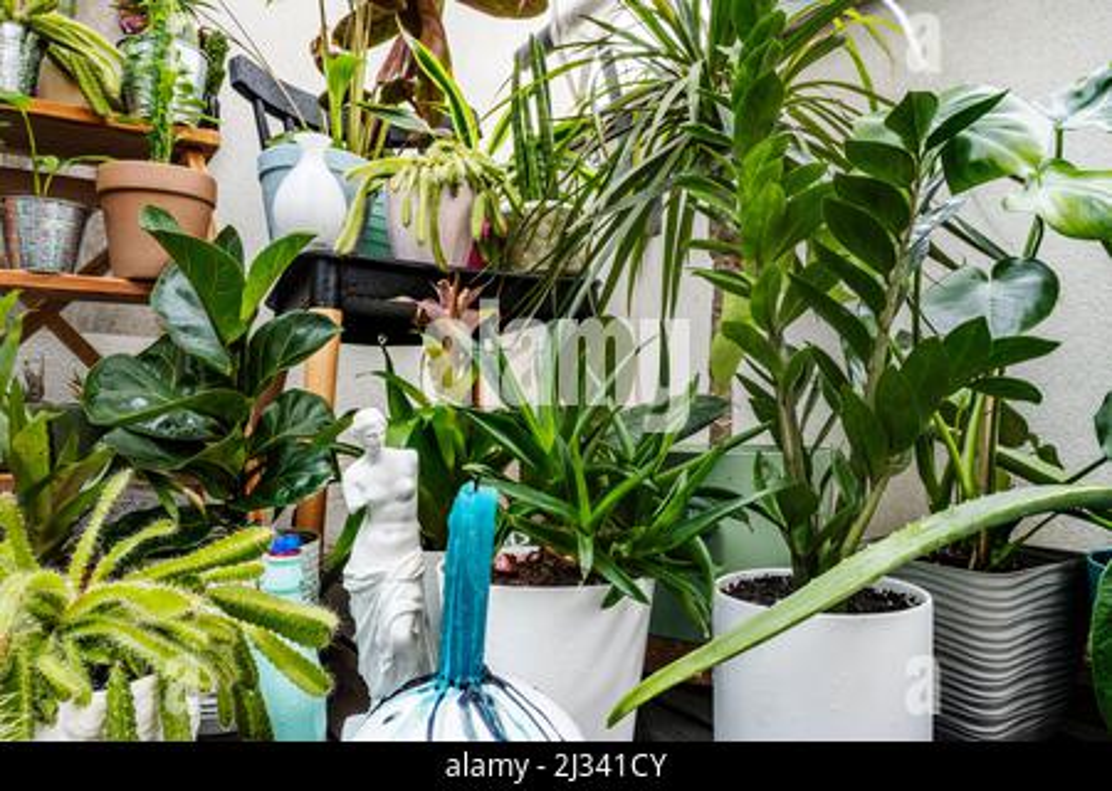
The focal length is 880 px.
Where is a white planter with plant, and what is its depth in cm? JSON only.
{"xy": [596, 525], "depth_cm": 80.4}
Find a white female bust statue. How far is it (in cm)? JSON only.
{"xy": [386, 562], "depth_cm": 76.8}
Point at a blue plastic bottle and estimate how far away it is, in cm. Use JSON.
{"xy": [273, 683], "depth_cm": 79.3}
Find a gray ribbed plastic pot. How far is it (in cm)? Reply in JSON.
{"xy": [1006, 646], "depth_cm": 83.9}
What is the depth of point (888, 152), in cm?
69.1
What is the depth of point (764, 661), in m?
0.728
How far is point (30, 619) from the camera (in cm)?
58.2
